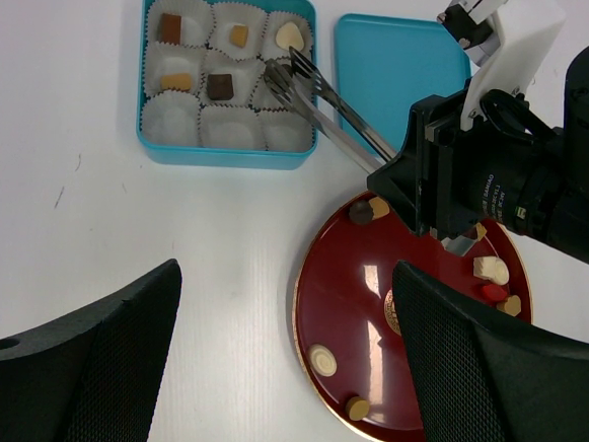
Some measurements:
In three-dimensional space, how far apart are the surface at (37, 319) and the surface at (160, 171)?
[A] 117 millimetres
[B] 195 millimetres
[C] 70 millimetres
[B]

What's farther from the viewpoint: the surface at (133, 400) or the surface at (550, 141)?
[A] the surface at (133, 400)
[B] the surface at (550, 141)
[B]

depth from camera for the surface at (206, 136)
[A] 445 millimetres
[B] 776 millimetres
[A]

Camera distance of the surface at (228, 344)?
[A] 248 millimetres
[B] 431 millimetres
[B]

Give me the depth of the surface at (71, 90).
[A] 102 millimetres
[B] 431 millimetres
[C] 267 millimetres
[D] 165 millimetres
[B]

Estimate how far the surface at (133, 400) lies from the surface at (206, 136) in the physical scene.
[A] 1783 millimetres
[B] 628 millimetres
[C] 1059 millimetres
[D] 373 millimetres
[D]

